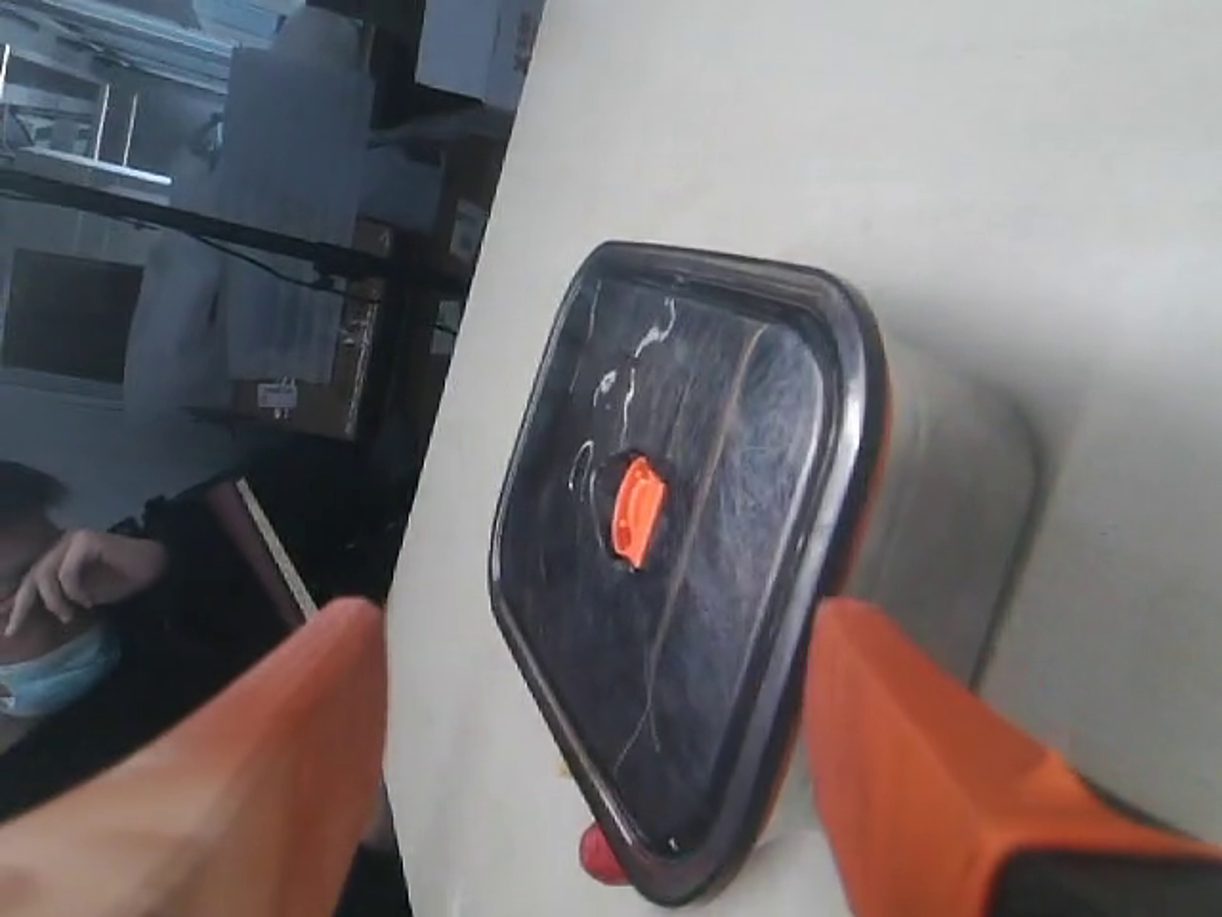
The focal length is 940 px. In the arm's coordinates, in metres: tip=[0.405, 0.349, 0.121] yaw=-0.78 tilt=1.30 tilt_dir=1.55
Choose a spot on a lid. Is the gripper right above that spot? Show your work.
Lid: at (736, 440)
Going straight down, the gripper lands: right of the picture
Error right in the picture ≈ -0.068 m
Error up in the picture ≈ 0.068 m
Picture right, in the arm's axes = (cos(yaw), sin(yaw)) = (cos(-0.78), sin(-0.78)) = (0.711, -0.703)
Picture up, in the arm's axes = (-sin(yaw), cos(yaw)) = (0.703, 0.711)
Move = error right × picture right + error up × picture up = -0.068 × (0.711, -0.703) + 0.068 × (0.703, 0.711) = (-0.001, 0.096) m
New position = tip + move = (0.405, 0.349) + (-0.001, 0.096) = (0.404, 0.445) m
Length of the move = √((-0.001)² + 0.096²) = 0.096 m
Lined up (within 0.02 m)? 0.096 ≥ 0.02, so no
